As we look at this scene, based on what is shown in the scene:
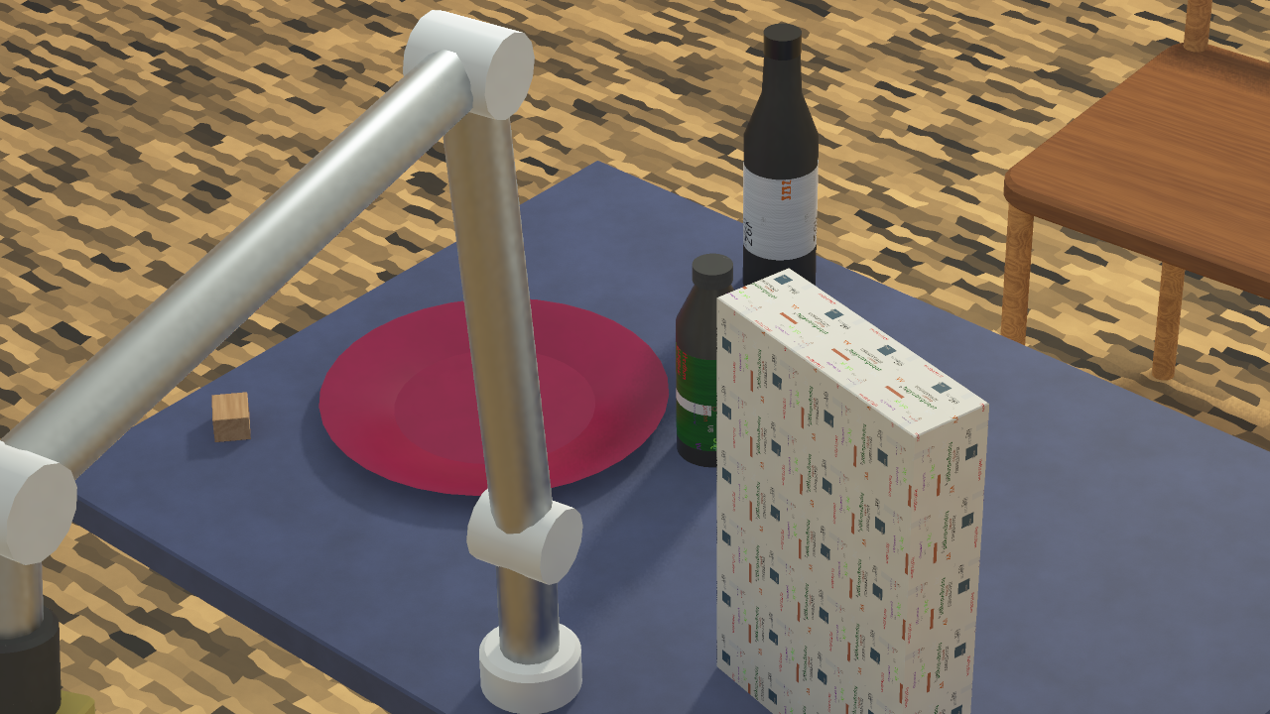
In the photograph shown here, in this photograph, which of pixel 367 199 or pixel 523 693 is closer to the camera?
pixel 367 199

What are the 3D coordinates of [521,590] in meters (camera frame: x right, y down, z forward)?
(-0.075, 0.154, 1.990)

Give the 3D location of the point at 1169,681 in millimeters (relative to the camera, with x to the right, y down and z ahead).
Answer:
(364, 221, 2055)

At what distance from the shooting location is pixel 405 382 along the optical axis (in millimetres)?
2363

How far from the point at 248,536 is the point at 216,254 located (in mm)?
634

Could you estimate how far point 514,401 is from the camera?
1893 millimetres

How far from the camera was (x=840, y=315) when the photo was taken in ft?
6.189

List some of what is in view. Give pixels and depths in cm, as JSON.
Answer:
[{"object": "block", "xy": [230, 416], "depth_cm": 229.8}, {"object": "plate", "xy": [430, 402], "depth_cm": 234.0}]

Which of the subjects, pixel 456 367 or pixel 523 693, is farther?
pixel 456 367

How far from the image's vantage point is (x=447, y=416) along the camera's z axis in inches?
91.50

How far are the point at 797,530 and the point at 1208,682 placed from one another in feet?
1.096

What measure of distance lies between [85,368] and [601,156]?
2722mm

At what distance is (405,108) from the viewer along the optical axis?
5.572 feet

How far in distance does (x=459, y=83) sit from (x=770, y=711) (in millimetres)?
536

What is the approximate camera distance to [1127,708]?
2.032 m

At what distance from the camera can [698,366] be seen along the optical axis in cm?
222.1

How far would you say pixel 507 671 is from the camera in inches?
79.50

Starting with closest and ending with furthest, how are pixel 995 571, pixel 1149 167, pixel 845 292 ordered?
pixel 995 571 → pixel 845 292 → pixel 1149 167
